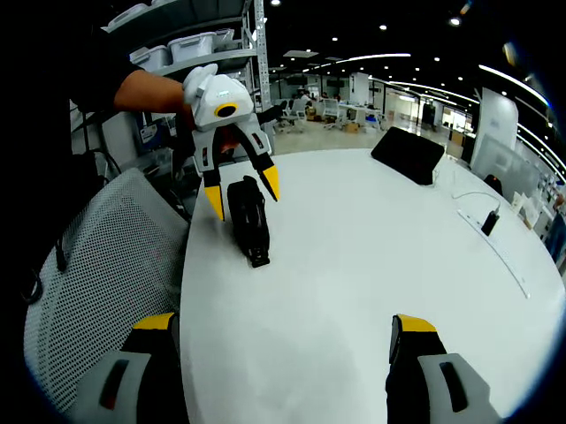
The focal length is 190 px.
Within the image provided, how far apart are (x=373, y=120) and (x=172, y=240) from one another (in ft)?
16.875

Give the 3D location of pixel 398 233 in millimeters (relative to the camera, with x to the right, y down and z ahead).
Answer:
(184, 16, 265)

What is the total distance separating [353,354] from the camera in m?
0.143

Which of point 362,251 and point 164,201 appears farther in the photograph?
point 164,201

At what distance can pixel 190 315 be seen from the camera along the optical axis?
0.183m

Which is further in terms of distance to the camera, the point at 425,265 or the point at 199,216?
the point at 199,216

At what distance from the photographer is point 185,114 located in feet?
0.705

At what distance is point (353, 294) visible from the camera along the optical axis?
197 millimetres

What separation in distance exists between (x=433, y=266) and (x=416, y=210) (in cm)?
14.1

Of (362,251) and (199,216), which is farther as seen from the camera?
(199,216)

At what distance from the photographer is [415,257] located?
22.5cm

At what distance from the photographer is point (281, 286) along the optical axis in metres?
0.214

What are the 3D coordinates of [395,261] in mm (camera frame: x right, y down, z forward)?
(154, 53, 225)

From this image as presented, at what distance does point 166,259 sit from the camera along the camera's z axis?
0.822 ft

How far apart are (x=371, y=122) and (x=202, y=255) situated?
16.666 feet

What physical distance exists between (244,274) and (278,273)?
0.142ft

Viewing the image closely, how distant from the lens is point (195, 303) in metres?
0.196

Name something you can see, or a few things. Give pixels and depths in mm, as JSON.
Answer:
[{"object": "tape measure", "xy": [248, 217], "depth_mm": 236}]
